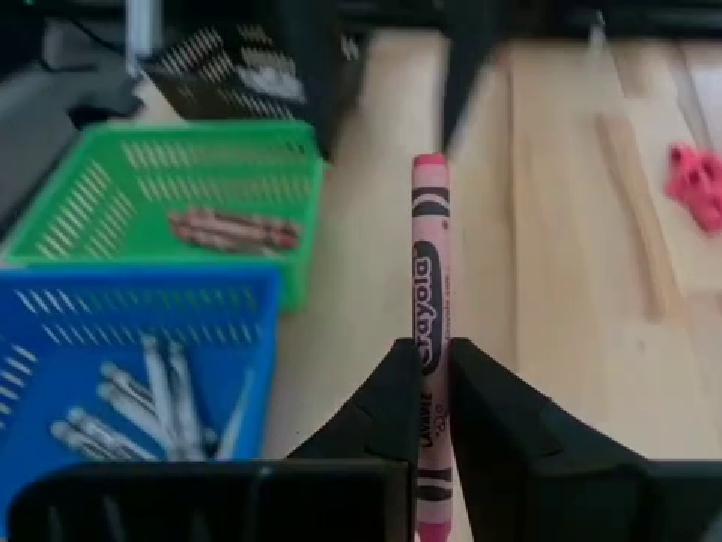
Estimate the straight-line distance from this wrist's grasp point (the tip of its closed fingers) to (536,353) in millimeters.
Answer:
165

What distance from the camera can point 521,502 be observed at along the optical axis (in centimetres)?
6.3

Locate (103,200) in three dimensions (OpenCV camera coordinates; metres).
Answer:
(-0.162, -0.044, 0.316)

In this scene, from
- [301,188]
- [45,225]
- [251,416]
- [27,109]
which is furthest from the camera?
[27,109]

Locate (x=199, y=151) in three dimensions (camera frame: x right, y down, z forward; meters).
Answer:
(-0.103, -0.077, 0.319)

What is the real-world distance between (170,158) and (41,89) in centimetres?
226.3

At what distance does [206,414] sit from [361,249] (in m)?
0.132

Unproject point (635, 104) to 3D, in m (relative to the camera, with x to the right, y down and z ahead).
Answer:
(0.229, -0.139, 0.391)

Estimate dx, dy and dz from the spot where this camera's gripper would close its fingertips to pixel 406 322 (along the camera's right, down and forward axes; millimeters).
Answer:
(8, 10, 163)

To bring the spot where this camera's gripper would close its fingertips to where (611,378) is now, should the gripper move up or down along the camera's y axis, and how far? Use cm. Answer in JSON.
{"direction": "down", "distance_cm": 3.6}

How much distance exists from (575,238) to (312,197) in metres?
0.168

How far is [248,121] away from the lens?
36.2 centimetres

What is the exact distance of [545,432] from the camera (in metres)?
0.063

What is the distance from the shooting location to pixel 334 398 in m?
0.246

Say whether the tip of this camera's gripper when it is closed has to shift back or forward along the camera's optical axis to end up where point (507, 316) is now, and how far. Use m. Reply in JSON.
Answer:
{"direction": "forward", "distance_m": 0.160}

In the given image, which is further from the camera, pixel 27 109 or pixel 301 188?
pixel 27 109

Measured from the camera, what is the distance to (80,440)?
0.232 meters

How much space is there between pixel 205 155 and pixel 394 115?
162 millimetres

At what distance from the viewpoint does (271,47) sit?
0.436 metres

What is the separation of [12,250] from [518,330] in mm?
262

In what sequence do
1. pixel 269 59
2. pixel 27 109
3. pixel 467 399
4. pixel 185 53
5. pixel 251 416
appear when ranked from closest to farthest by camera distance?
pixel 467 399 < pixel 251 416 < pixel 185 53 < pixel 269 59 < pixel 27 109

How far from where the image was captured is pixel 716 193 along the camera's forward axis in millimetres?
302

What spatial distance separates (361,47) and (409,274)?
0.193m

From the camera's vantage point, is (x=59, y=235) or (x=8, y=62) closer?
(x=59, y=235)

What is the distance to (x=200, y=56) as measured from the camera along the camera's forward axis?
0.422 metres

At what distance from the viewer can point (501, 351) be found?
0.836 ft

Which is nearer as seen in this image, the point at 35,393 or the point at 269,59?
the point at 35,393
